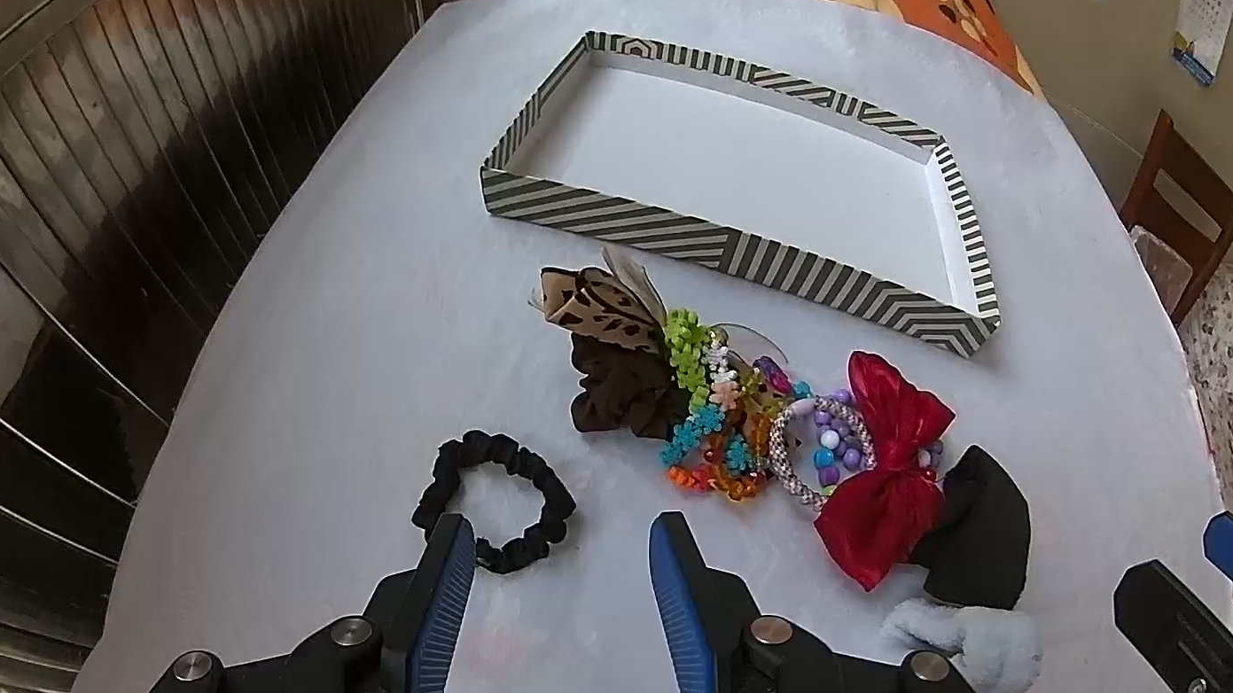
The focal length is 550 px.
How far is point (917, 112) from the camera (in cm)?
40.7
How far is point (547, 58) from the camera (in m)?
0.431
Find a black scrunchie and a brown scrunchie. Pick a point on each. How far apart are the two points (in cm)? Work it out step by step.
Black scrunchie: at (456, 455), depth ~ 24.1 cm
Brown scrunchie: at (629, 390), depth ~ 23.4 cm
Difference across the image ~ 8.2 cm
Depth difference = 24.1 - 23.4 = 0.7 cm
Straight-line distance = sqrt(difference across the image**2 + depth difference**2) = sqrt(8.2**2 + 0.7**2) = 8.2 cm
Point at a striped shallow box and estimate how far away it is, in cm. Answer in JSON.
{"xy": [511, 194], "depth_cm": 30.7}
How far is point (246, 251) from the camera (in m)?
0.442
